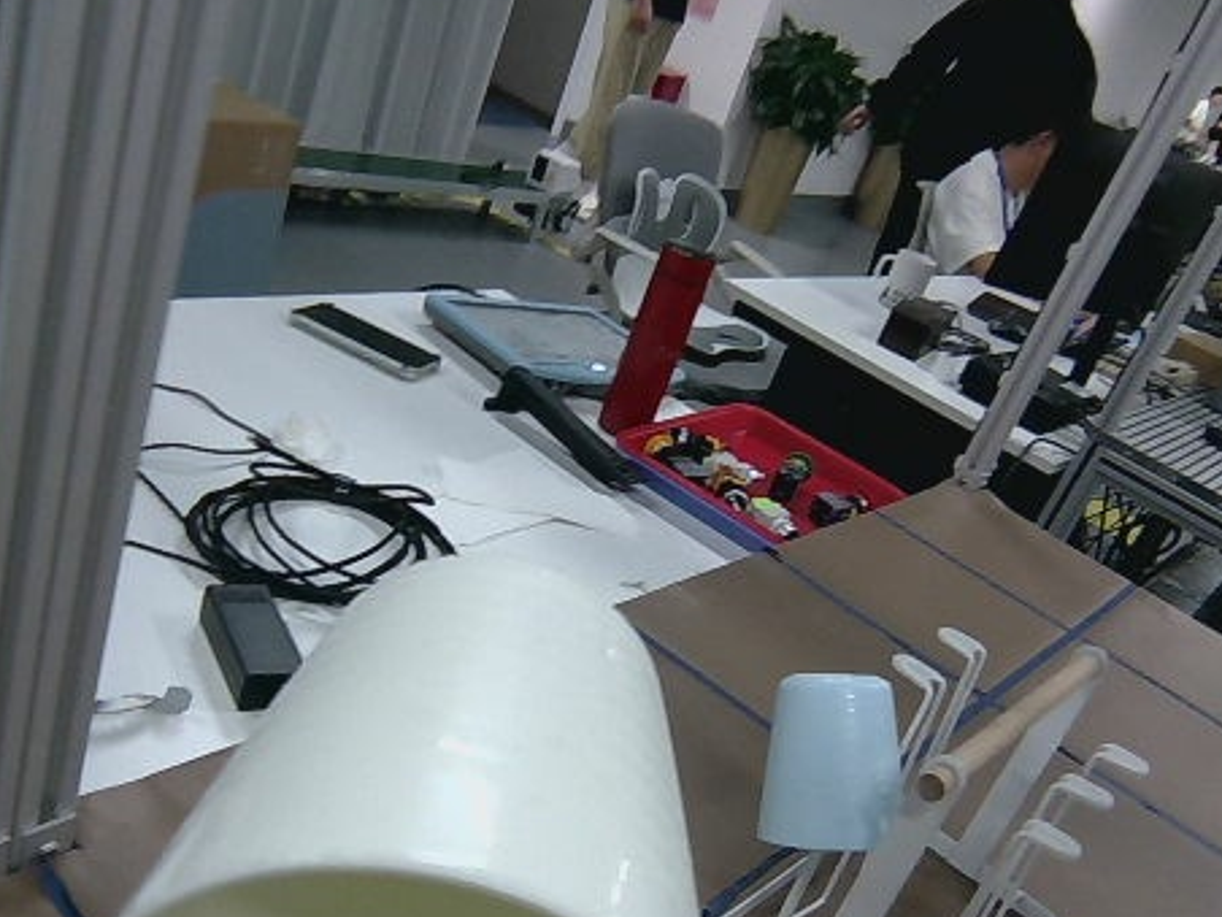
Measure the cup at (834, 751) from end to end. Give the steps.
True size ~ 7.9 cm
Opposite edges: (826, 850), (842, 675)
Size in the image = sqrt((842 - 826)**2 + (850 - 675)**2) = 176 px
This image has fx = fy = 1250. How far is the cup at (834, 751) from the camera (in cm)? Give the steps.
Depth = focal length * true size / size in the image = 1250 * 7.9 / 176 = 56.1 cm
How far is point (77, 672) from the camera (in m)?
0.516
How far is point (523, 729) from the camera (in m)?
0.142
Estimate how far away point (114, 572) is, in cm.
50.2
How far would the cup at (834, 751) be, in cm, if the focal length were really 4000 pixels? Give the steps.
Depth = focal length * true size / size in the image = 4000 * 7.9 / 176 = 179.5 cm
